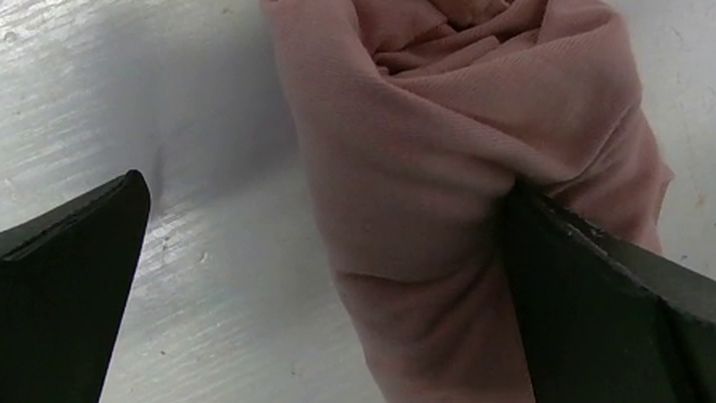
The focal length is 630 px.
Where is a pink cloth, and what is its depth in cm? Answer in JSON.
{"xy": [441, 79], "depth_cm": 12.8}
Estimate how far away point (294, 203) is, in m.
0.168
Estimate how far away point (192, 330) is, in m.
0.174
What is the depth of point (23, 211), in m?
0.158
